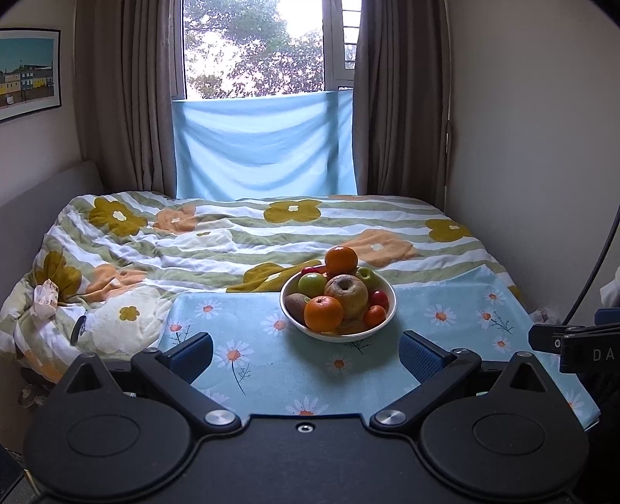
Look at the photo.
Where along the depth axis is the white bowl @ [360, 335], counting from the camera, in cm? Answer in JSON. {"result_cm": 40.1}
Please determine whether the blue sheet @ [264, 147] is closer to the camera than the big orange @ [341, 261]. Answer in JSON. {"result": false}
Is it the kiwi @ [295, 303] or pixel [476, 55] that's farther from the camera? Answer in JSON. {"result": "pixel [476, 55]"}
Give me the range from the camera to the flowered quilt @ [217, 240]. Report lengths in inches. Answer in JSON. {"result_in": 43.7}
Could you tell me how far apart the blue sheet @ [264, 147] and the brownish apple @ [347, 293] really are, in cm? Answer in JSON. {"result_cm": 141.4}
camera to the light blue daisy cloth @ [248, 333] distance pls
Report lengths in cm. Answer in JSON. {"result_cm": 45.5}
